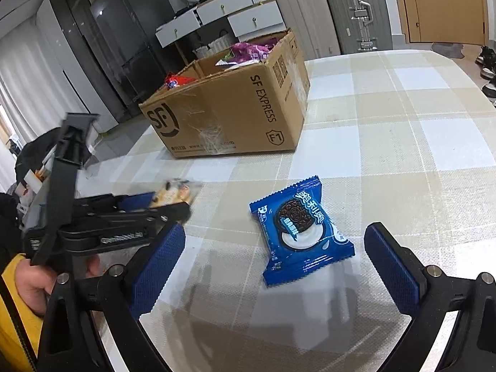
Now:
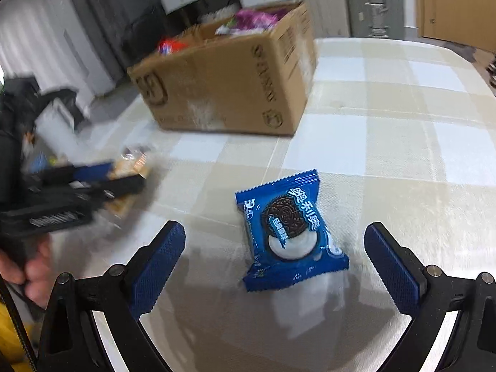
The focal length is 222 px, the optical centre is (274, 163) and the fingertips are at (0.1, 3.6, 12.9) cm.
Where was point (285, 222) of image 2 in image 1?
[294, 220]
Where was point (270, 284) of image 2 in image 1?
[287, 274]
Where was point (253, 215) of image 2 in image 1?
[267, 218]
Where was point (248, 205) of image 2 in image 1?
[262, 210]
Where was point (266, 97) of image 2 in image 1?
[267, 119]
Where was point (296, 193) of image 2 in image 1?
[302, 196]
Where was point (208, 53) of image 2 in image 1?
[212, 85]
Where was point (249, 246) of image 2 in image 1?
[266, 245]
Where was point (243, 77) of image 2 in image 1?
[246, 103]
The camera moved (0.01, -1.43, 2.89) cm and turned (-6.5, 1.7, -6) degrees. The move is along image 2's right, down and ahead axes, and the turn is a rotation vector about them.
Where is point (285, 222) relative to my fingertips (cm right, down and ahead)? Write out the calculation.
Match in image 1: (294, 220)
Lens distortion: small
With the camera's turn undone = (294, 220) rotated by (6.5, -1.7, 6) degrees = (282, 195)
Disparity in y = 195 - 222 = -27 px
Pixels from centre = 195 - 163 = 32 px
Depth = (focal length * move down - pixels from centre * move ahead) / disparity = (222 * (-1.43) - 32 * 2.89) / (-27) = (-317.46 - 92.48) / (-27) = -409.94 / (-27) = 15.2 cm
Right of the camera ~ 0.8 cm
Down from the camera ~ 4.2 cm
Offset = (right, down, depth) - fingertips = (0.8, 4.2, 15.2) - (0.1, 3.6, 12.9) = (0.7, 0.6, 2.3) cm
Between the fingers? no
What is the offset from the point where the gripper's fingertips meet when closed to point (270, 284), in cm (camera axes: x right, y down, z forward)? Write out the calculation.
Match in image 1: (287, 274)
Lens distortion: significant, but it mostly cancels in the depth
With the camera's turn undone = (287, 274) rotated by (6.5, -1.7, 6) degrees = (270, 244)
Disparity in y = 244 - 284 = -40 px
Pixels from centre = 244 - 163 = 81 px
Depth = (focal length * move down - pixels from centre * move ahead) / disparity = (222 * (-1.43) - 81 * 2.89) / (-40) = (-317.46 - 234.09) / (-40) = -551.55 / (-40) = 13.8 cm
Right of the camera ~ -0.3 cm
Down from the camera ~ 8.5 cm
Offset = (right, down, depth) - fingertips = (-0.3, 8.5, 13.8) - (0.1, 3.6, 12.9) = (-0.4, 4.9, 0.9) cm
Between the fingers? no
